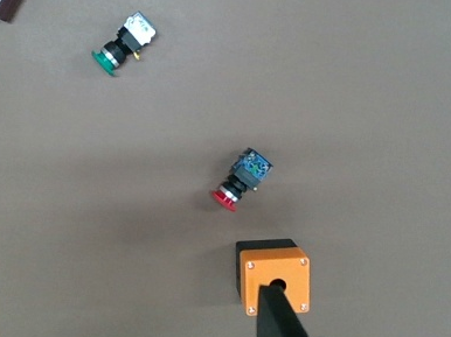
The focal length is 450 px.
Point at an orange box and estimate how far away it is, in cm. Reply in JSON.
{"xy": [270, 261], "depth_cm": 54.2}
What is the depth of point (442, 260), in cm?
60.7
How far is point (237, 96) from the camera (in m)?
0.573
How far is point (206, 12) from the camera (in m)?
0.558
